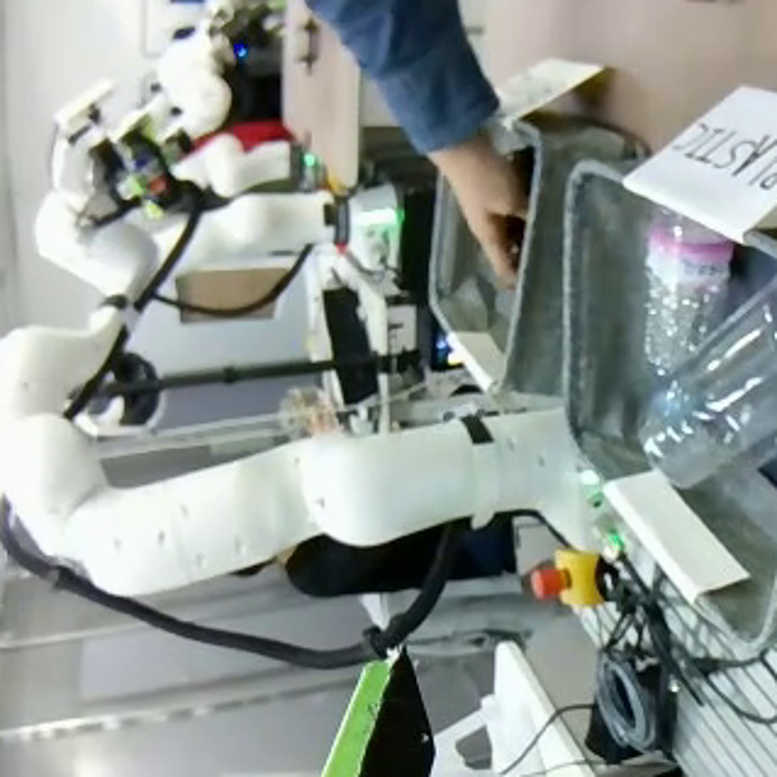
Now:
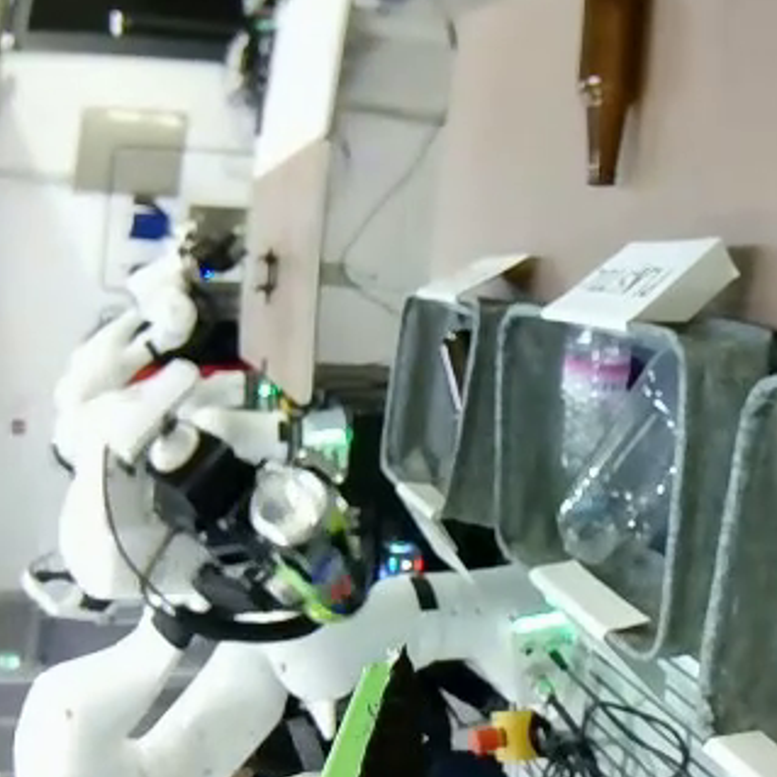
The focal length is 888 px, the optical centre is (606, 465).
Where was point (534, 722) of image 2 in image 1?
[601, 567]
